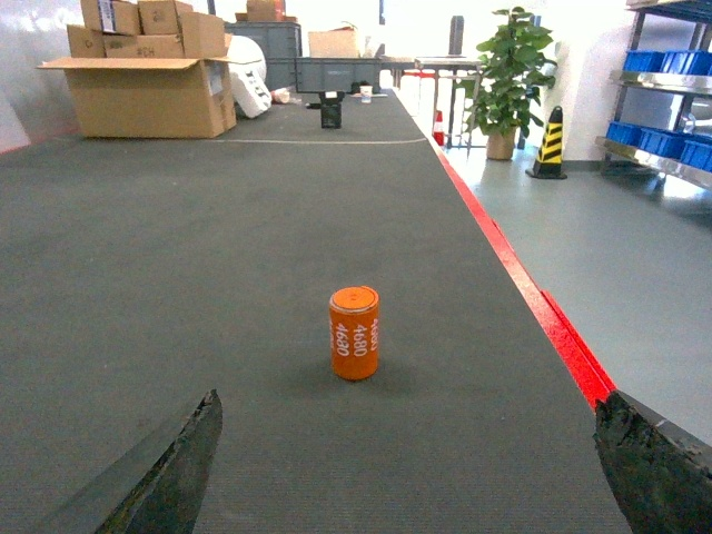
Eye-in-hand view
Question: Give me the depth of the spot at (23,201). (in meters) Number only.
Answer: 0.914

Question: distance from camera to the spot at (432,312)? (in meters) Number only.
Answer: 0.535

Question: Tell me the distance between the camera and the spot at (403,472). (in meters) Number only.
Answer: 0.332

Question: Let me know the depth of the spot at (671,500). (in meters) Number only.
Answer: 0.075

Question: depth of the spot at (323,501)
(in meters) Number only.
Answer: 0.313

Question: Which one is less deep in the scene, the spot at (541,344) or the spot at (243,87)?
Answer: spot at (541,344)

